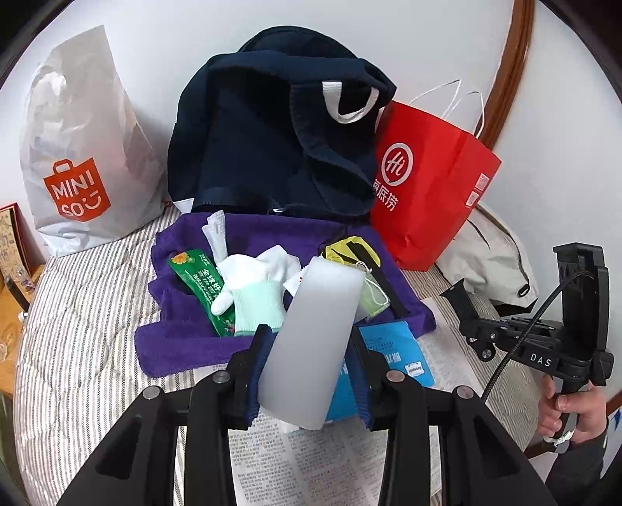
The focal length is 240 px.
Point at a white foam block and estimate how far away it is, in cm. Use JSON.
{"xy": [305, 359], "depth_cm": 10.1}
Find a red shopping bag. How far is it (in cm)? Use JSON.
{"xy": [435, 171], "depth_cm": 31.0}
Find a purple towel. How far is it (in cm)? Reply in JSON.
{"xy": [182, 341], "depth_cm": 19.2}
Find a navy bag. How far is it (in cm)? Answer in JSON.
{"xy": [275, 125], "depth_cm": 34.2}
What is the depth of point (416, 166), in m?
0.341
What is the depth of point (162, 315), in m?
0.202
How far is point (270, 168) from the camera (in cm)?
39.3
